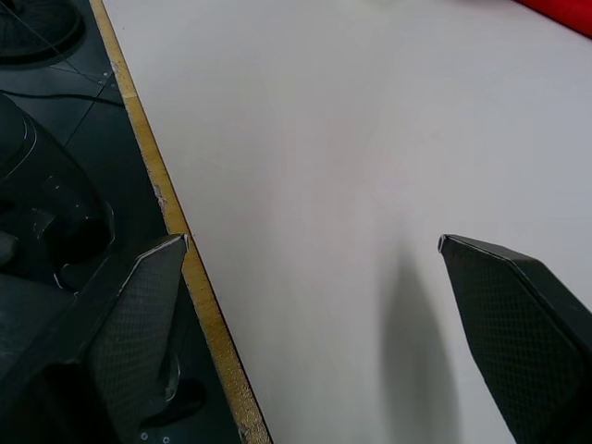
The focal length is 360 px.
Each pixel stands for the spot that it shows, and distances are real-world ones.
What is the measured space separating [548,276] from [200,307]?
0.085 metres

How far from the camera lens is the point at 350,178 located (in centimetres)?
13.6

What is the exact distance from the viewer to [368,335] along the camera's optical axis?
4.11 inches

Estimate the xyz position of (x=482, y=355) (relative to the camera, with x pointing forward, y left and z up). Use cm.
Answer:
(8.0, -4.1, -3.0)

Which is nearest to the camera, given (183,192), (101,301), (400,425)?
(101,301)

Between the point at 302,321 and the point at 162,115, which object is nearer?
the point at 302,321

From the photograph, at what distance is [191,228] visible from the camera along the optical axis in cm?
12.3

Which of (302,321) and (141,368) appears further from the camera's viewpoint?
(302,321)

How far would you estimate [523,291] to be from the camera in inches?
2.64

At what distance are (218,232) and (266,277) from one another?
0.024m

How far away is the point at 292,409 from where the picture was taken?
0.096m

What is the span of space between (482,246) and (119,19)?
0.204 m

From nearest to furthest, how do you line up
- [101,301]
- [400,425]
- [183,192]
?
[101,301], [400,425], [183,192]

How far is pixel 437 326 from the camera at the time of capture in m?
0.106

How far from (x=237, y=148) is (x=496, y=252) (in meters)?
0.100

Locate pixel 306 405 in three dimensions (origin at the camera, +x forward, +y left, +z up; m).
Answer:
(0.096, -0.002, -0.049)

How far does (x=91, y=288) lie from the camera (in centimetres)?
6.6

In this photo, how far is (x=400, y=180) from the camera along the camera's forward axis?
0.445 feet

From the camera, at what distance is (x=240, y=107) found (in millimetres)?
157

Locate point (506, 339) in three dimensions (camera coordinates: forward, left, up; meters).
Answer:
(0.071, -0.041, -0.023)

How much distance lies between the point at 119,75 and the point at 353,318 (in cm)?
15.0

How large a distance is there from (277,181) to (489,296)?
0.268 feet

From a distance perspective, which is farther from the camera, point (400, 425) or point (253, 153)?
point (253, 153)
